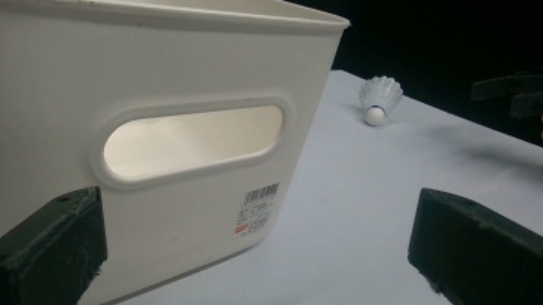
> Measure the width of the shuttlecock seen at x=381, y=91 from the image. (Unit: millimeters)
57 millimeters
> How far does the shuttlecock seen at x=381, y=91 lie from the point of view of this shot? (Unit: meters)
0.481 meters
